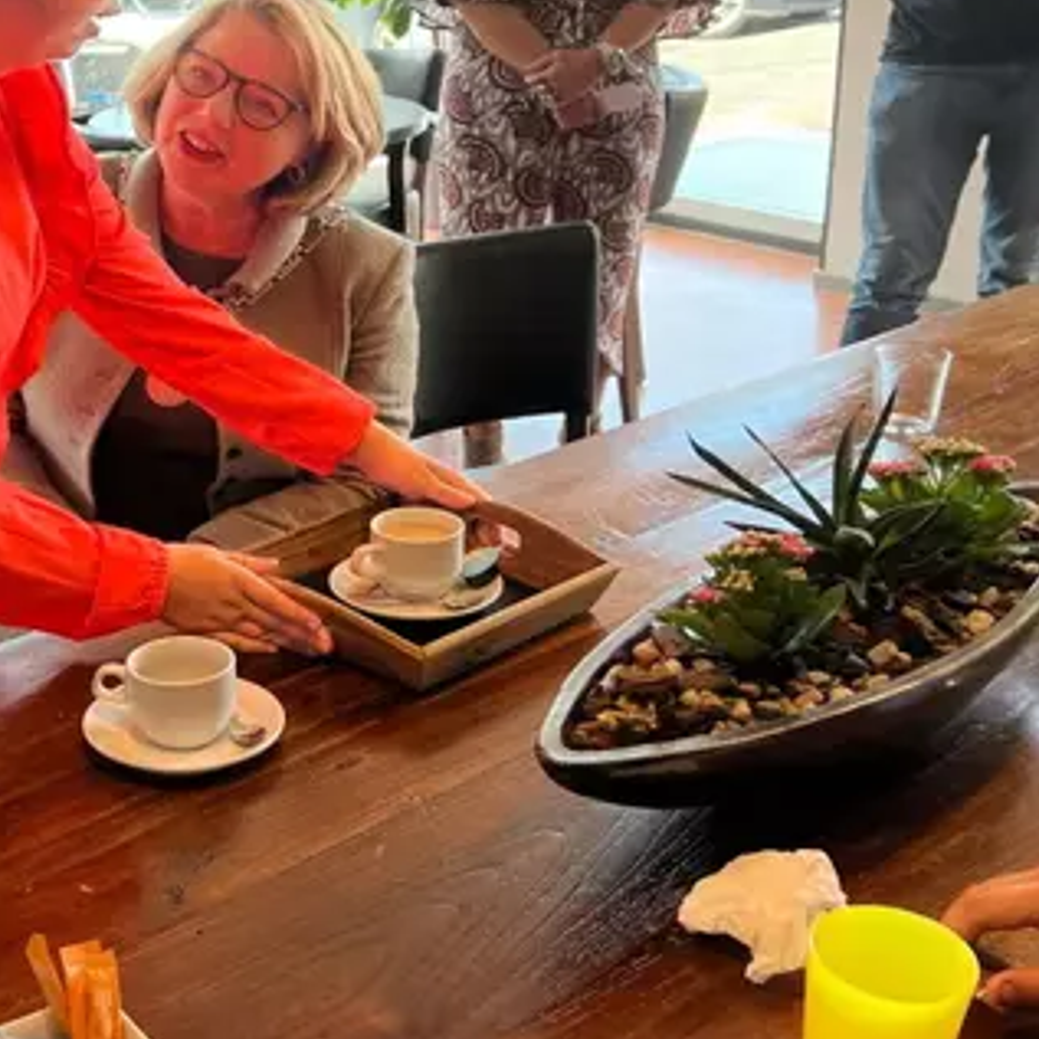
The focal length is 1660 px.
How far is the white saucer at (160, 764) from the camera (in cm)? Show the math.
Edges: (84, 745), (285, 718)
Physical span ≈ 15.1 cm
Span in pixels = √((285 − 84)² + (745 − 718)²) = 203 px
Depth = focal length × physical span / span in pixels = 1660 × 15.1 / 203 = 123.5 cm
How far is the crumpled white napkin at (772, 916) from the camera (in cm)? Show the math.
Edges: (831, 860), (744, 975)
Physical span ≈ 9.0 cm
Span in pixels = √((831 − 744)² + (975 − 860)²) = 144 px
Depth = focal length × physical span / span in pixels = 1660 × 9.0 / 144 = 103.8 cm
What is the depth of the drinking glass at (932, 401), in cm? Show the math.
Edges: (945, 349), (923, 439)
Physical span ≈ 10.8 cm
Span in pixels = √((945 − 923)² + (439 − 349)²) = 93 px
Depth = focal length × physical span / span in pixels = 1660 × 10.8 / 93 = 192.8 cm
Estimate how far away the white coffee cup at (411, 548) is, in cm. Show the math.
Edges: (356, 554), (465, 554)
Physical span ≈ 9.3 cm
Span in pixels = 465 − 356 = 109 px
Depth = focal length × physical span / span in pixels = 1660 × 9.3 / 109 = 141.6 cm
